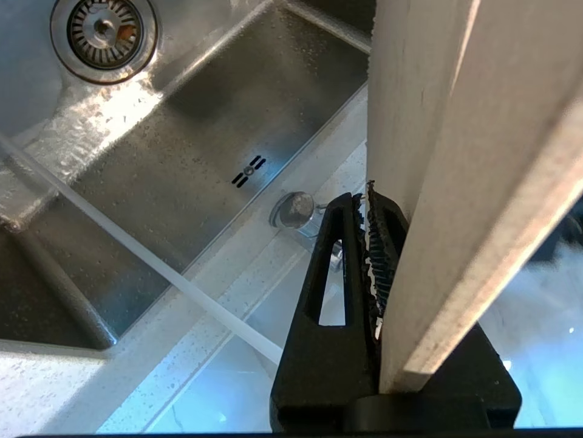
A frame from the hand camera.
Using depth, how far is the surface at (176,317) from the surface at (158,142)?
[A] 22.7 cm
[B] 46.1 cm
Answer:
[A]
What depth would a depth sensor at the camera report for the surface at (219,222)?
[A] 79.8 cm
[B] 48.4 cm
[C] 131.6 cm
[D] 217.0 cm
Answer:
[B]
Report the depth value at the surface at (302,131).
[A] 91.2 cm
[B] 51.2 cm
Answer:
[B]
